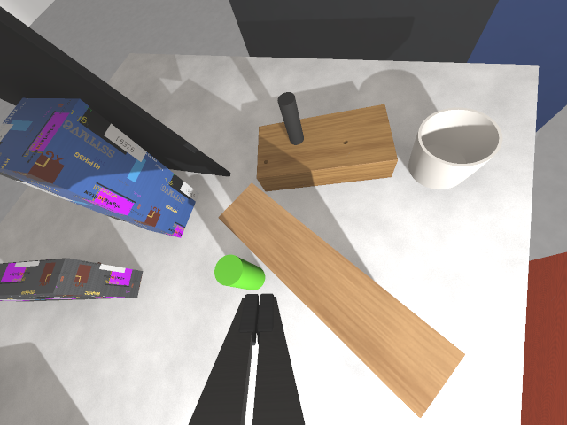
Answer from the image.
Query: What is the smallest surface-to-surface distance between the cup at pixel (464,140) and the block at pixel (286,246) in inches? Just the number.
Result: 4.3
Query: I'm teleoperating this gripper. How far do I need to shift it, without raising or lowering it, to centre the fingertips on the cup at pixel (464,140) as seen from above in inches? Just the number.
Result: 7.2
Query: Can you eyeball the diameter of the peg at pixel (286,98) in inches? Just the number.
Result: 0.6
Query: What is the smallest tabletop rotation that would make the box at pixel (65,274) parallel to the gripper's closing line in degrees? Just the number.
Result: 1
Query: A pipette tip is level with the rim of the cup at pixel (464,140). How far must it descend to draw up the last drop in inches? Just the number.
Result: 1.6
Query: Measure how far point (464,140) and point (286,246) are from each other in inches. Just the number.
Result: 7.6
